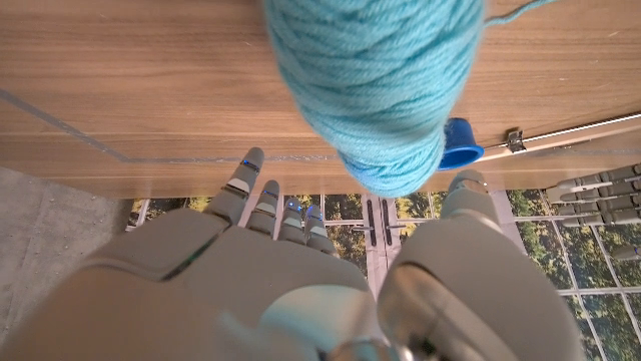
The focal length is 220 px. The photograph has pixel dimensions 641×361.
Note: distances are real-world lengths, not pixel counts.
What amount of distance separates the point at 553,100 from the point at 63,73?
0.55 m

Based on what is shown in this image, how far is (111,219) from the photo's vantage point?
0.60 meters

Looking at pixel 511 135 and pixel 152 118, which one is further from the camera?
pixel 511 135

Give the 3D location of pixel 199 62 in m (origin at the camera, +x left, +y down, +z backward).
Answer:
(0.115, -0.107, -0.206)

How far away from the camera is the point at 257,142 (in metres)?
0.35

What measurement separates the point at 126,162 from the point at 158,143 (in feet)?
0.39

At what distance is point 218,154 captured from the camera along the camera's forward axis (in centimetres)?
38.6

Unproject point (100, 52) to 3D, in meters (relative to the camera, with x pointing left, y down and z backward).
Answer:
(0.192, -0.108, -0.192)

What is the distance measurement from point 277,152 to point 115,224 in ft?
1.80

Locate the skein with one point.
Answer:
(371, 81)

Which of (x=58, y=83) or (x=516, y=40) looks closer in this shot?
(x=516, y=40)

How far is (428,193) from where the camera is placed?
0.69 m

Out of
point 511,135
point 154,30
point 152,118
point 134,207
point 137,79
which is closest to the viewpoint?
point 154,30

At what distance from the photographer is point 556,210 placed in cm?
72.1

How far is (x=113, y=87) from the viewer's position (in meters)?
0.23

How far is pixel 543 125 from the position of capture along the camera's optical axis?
1.134 feet

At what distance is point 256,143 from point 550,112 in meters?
0.43

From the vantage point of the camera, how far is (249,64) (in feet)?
0.69
